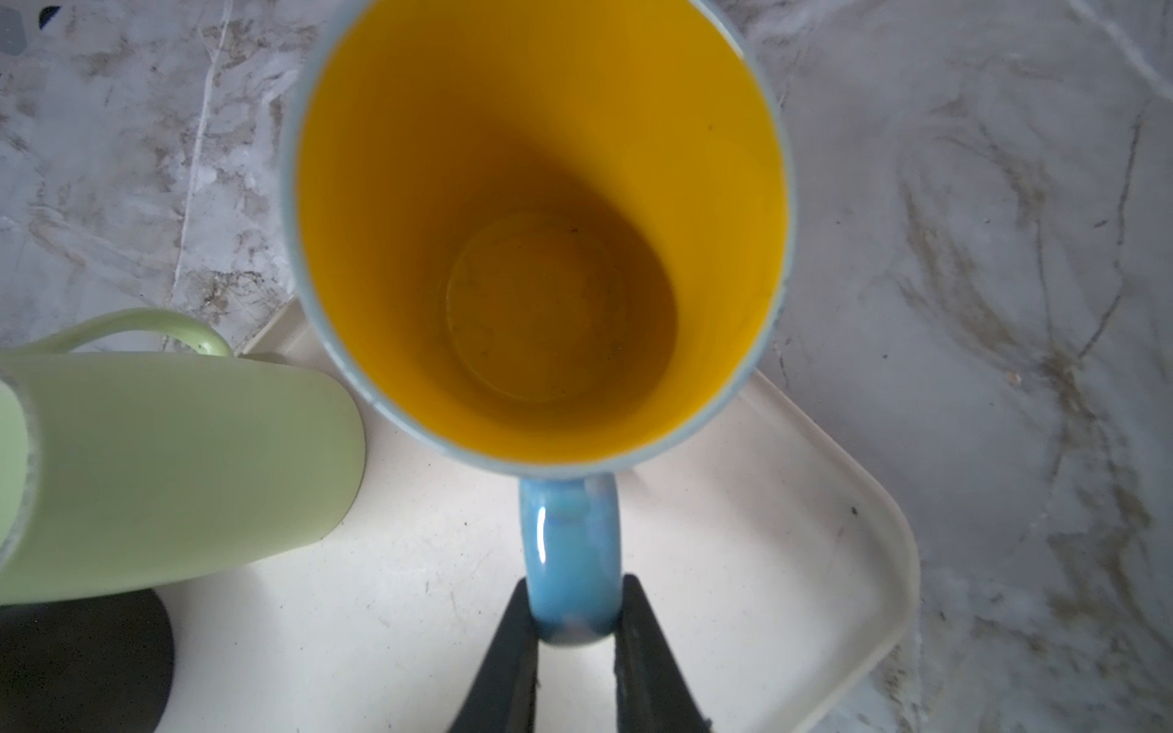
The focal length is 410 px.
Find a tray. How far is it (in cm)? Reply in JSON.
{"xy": [336, 637], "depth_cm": 18.8}
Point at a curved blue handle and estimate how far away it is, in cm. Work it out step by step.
Location: (568, 510)
Opposite edges: (525, 563), (621, 557)
Size in pixels = √((621 - 525)² + (563 - 557)²) = 96 px
True size ≈ 1.9 cm
Distance = focal length · true size / size in pixels = 410 · 1.9 / 96 = 8.1 cm
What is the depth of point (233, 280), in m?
0.245
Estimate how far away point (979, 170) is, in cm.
16.7
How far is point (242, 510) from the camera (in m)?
0.143
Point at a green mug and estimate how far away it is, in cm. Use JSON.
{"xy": [181, 466], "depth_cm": 12.5}
